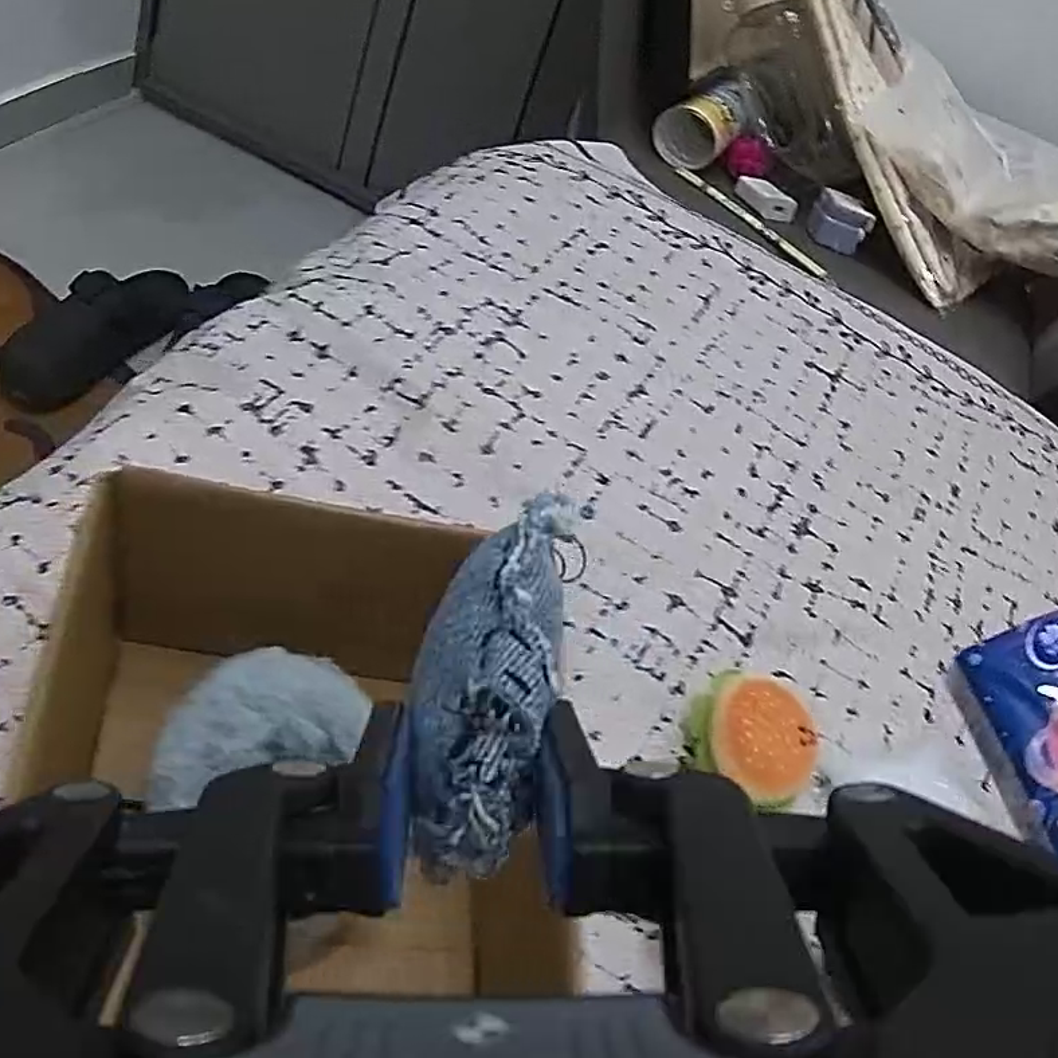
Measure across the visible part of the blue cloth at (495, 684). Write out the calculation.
Physical size: about 2.1 cm
Edge pixels: (414, 669), (558, 696)
Apparent size = sqrt((558 - 414)^2 + (696 - 669)^2) = 147 px
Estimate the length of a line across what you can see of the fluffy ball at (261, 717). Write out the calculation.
Physical size: about 6.8 cm
Edge pixels: (151, 748), (361, 690)
Apparent size = sqrt((361 - 151)^2 + (748 - 690)^2) = 218 px
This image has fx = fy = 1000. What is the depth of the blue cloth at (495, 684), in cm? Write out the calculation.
Distance = focal length * physical size / apparent size = 1000 * 2.1 / 147 = 14.3 cm
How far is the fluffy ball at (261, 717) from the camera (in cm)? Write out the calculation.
Distance = focal length * physical size / apparent size = 1000 * 6.8 / 218 = 31.2 cm
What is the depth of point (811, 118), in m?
0.869
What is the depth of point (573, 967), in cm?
24.6
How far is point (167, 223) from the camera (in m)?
1.373
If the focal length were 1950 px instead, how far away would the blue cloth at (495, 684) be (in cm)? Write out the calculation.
Distance = focal length * physical size / apparent size = 1950 * 2.1 / 147 = 27.9 cm
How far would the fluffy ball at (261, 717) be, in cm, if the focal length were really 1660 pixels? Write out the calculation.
Distance = focal length * physical size / apparent size = 1660 * 6.8 / 218 = 51.8 cm
